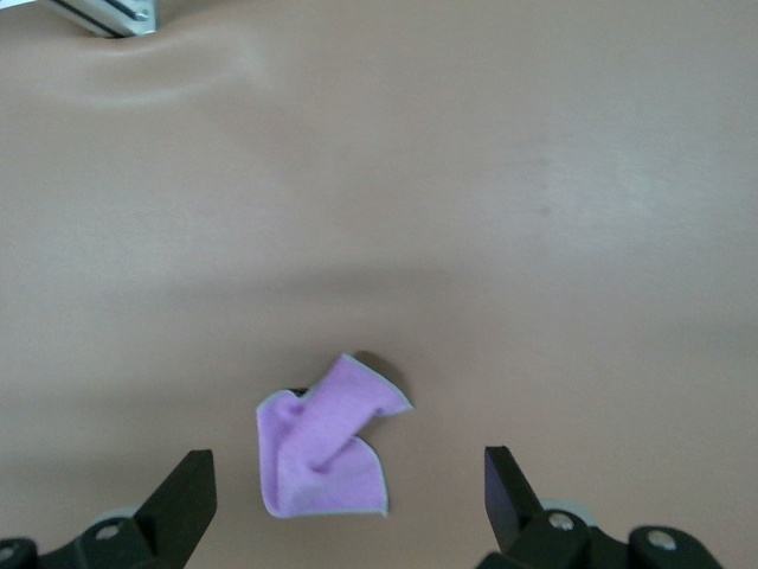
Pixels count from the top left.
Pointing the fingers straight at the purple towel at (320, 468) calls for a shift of 5.1 cm left and 16.8 cm down.
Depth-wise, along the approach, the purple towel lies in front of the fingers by 29.9 cm.
